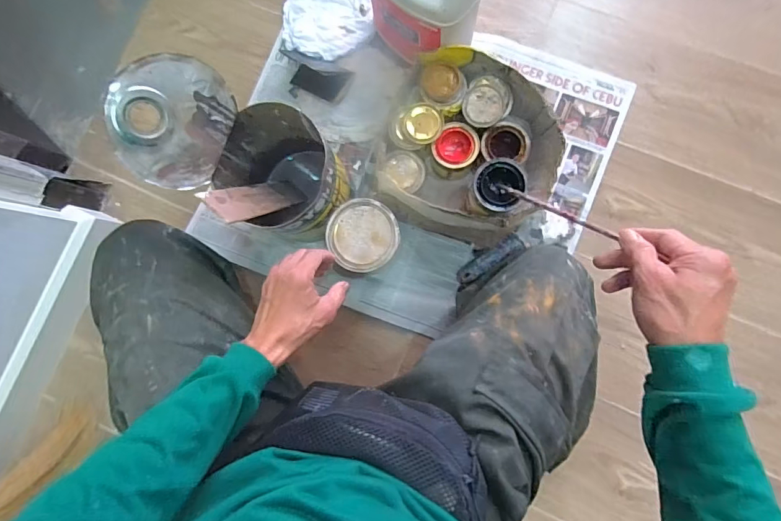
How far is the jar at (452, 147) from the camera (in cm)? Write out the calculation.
Opposite edges: (471, 128), (441, 168)
Actual size ~ 8.1 cm
Size in the image = sqrt((471 - 441)**2 + (168 - 128)**2) = 50 px
Focal length ~ 420 px
Depth = focal length * actual size / size in the image = 420 * 8.1 / 50 = 68.0 cm
